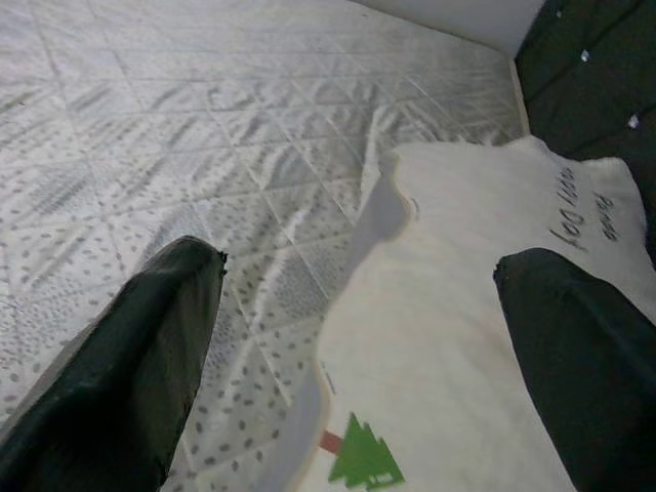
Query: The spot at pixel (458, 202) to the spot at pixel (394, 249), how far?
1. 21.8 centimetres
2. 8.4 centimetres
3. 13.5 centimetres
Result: 2
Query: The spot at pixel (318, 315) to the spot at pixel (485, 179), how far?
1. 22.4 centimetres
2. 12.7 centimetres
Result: 1
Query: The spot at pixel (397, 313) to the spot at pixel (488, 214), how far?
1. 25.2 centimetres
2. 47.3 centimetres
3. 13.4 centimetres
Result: 3
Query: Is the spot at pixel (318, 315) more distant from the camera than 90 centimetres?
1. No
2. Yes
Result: 1
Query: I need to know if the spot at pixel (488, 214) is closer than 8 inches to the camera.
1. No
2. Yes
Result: 1
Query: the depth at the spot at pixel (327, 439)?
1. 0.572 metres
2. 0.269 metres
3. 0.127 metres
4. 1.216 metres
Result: 2
